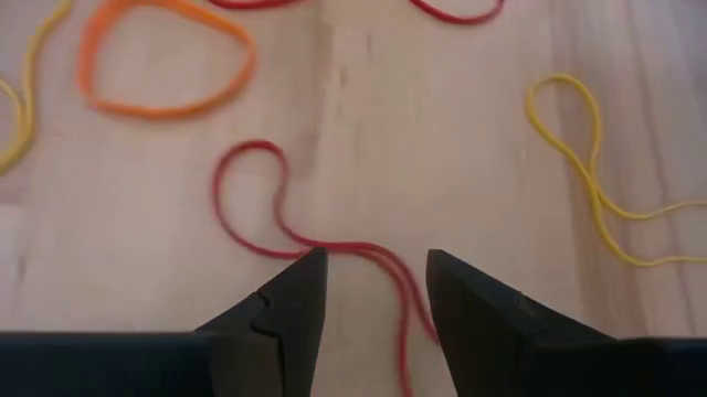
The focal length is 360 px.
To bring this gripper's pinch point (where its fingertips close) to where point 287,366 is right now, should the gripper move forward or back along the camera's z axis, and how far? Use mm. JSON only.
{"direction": "back", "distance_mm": 43}

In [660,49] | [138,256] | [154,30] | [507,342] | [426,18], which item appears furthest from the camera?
[660,49]

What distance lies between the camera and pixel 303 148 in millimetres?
137

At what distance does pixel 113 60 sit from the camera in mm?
133

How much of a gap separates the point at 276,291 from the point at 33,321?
3.41 inches

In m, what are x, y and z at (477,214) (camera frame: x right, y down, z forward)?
(0.051, 0.005, 0.142)

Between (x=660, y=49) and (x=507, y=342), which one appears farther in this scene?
(x=660, y=49)

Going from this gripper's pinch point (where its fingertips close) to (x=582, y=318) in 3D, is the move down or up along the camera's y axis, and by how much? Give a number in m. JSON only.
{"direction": "down", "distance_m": 0.027}

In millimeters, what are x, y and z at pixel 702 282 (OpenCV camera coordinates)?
(151, 35, 153)

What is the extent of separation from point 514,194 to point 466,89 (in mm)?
51

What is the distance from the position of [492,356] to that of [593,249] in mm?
107

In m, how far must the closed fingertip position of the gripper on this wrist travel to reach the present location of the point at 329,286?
0.026

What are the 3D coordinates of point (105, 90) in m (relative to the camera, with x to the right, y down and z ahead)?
(-0.089, -0.040, 0.129)

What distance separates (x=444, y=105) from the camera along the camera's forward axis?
0.154 m

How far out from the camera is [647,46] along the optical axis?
0.189 meters

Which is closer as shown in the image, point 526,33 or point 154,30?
point 154,30

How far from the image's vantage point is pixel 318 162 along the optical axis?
136 mm

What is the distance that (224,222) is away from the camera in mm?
124

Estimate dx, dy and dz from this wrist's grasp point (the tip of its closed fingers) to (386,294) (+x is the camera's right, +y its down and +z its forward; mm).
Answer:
(2, 15, 17)

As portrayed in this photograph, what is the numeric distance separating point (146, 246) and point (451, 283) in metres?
0.096

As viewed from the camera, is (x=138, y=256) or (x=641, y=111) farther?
(x=641, y=111)

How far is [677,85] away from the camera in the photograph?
0.607ft

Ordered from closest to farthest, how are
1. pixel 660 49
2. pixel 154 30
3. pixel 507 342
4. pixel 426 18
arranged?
pixel 507 342 < pixel 154 30 < pixel 426 18 < pixel 660 49

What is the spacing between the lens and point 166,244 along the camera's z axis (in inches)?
4.65

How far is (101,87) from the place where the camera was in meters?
0.129
